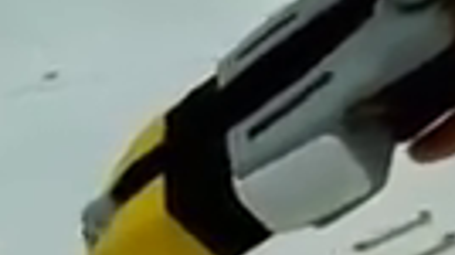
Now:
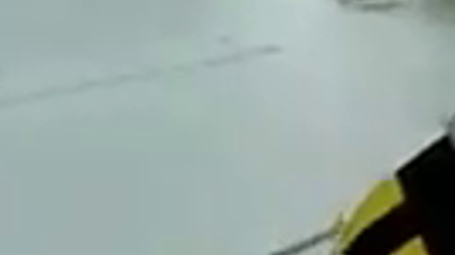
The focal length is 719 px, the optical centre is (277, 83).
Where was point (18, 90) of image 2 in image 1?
[70, 74]
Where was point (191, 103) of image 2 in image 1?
hidden
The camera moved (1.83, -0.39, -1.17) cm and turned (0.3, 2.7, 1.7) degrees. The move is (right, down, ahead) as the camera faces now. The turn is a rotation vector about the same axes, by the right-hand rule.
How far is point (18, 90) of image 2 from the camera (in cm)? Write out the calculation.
In image 1: (70, 74)
Lens distortion: too large to triangulate
Estimated depth ≈ 50.9 cm
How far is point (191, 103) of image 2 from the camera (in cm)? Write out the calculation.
In image 1: hidden, so can't triangulate
Estimated depth ≈ 51.1 cm
